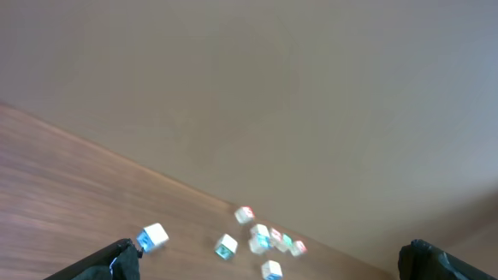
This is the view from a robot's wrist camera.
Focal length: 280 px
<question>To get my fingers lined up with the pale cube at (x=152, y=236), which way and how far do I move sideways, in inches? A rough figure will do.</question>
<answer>8 in to the left</answer>
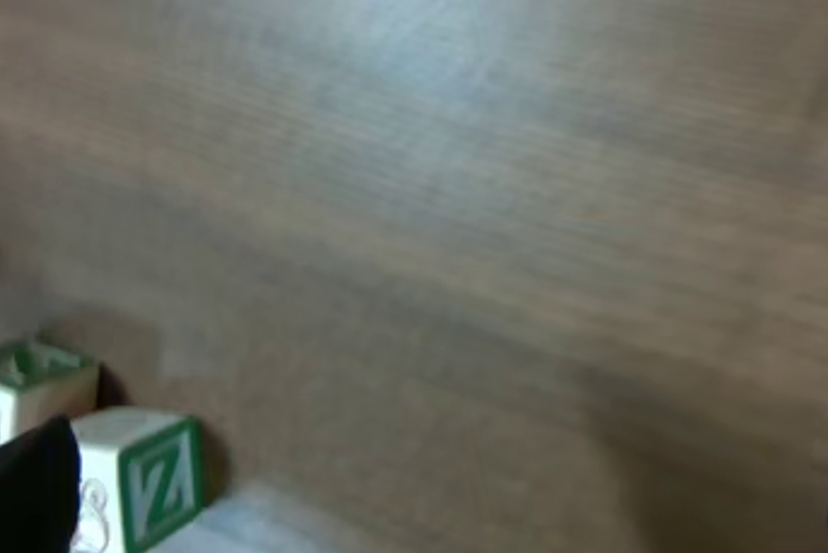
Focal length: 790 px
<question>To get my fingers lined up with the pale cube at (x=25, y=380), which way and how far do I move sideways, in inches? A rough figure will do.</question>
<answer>5 in to the left</answer>
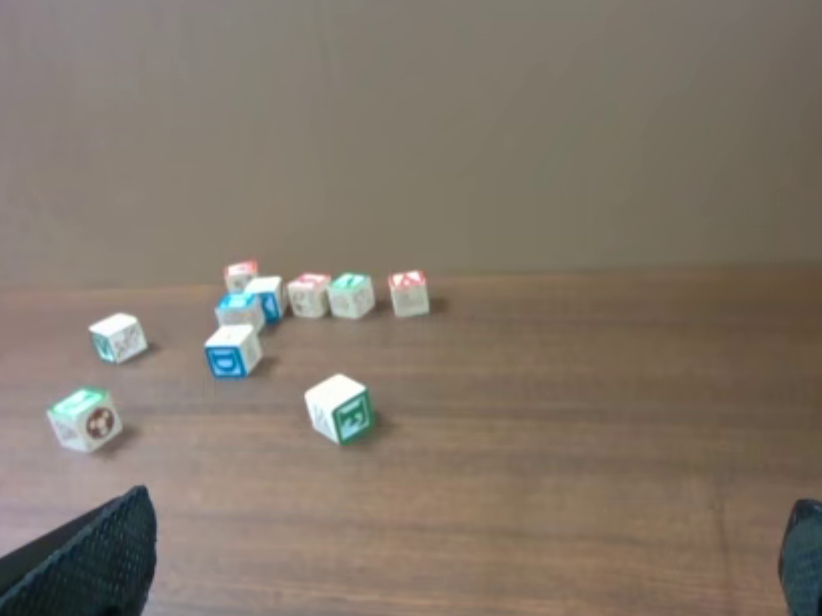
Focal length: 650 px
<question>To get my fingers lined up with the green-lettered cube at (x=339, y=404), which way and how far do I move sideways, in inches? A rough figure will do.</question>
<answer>3 in to the left</answer>
